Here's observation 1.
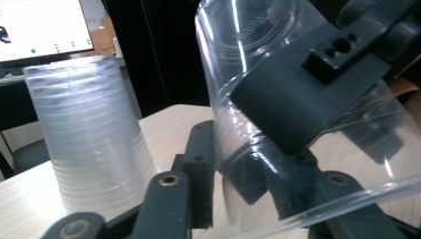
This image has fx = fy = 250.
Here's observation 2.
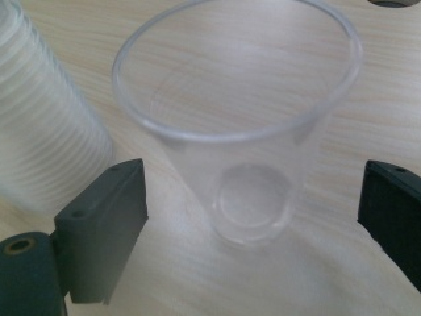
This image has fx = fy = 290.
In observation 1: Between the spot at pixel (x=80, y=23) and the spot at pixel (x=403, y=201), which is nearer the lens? The spot at pixel (x=403, y=201) sits closer.
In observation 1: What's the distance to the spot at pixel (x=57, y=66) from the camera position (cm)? 13.1 centimetres.
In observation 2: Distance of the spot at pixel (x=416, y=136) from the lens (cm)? Its depth is about 16.0 centimetres.
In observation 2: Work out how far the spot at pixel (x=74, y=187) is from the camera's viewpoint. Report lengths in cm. I'd estimate 16.3 centimetres.
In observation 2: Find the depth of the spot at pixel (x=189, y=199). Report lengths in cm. Approximately 16.1 centimetres.
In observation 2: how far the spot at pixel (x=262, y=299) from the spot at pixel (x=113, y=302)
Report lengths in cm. 6.9 centimetres
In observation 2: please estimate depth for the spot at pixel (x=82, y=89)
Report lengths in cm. Maybe 24.1 centimetres.
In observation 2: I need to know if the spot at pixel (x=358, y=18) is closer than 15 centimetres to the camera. No
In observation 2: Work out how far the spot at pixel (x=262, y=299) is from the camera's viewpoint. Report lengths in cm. It's about 12.4 centimetres away.
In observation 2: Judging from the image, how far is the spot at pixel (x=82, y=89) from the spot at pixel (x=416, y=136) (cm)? Approximately 24.4 centimetres.
